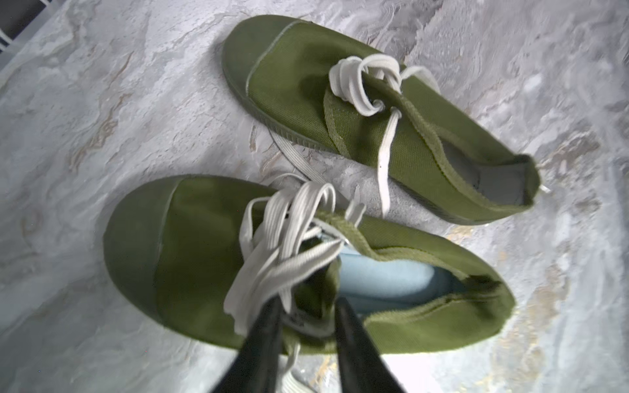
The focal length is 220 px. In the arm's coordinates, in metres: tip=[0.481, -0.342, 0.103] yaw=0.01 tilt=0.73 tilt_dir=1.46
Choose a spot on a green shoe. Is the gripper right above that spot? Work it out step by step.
Green shoe: pixel (302, 75)
Where the gripper would land: (299, 282)
Gap right in the picture ≈ -0.002 m
Gap up in the picture ≈ 0.145 m
Picture right, in the arm's axes = (cos(yaw), sin(yaw)) = (cos(0.01), sin(0.01)) = (1.000, 0.010)
Picture up, in the arm's axes = (-sin(yaw), cos(yaw)) = (-0.010, 1.000)
Move = gap right × picture right + gap up × picture up = -0.002 × (1.000, 0.010) + 0.145 × (-0.010, 1.000) = (-0.003, 0.145) m
Goal = tip + move = (0.481, -0.342) + (-0.003, 0.145) = (0.478, -0.197) m
Distance to move = √((-0.003)² + 0.145²) = 0.145 m
Lined up (within 0.02 m)? 0.145 ≥ 0.02, so no
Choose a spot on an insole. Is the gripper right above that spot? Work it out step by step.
Insole: pixel (400, 284)
Where the gripper would land: (299, 282)
Gap right in the picture ≈ 0.069 m
Gap up in the picture ≈ 0.001 m
Picture right, in the arm's axes = (cos(yaw), sin(yaw)) = (cos(0.01), sin(0.01)) = (1.000, 0.010)
Picture up, in the arm's axes = (-sin(yaw), cos(yaw)) = (-0.010, 1.000)
Move = gap right × picture right + gap up × picture up = 0.069 × (1.000, 0.010) + 0.001 × (-0.010, 1.000) = (0.069, 0.002) m
Goal = tip + move = (0.481, -0.342) + (0.069, 0.002) = (0.550, -0.340) m
Distance to move = √(0.069² + 0.002²) = 0.069 m
Lined up (within 0.02 m)? 0.069 ≥ 0.02, so no
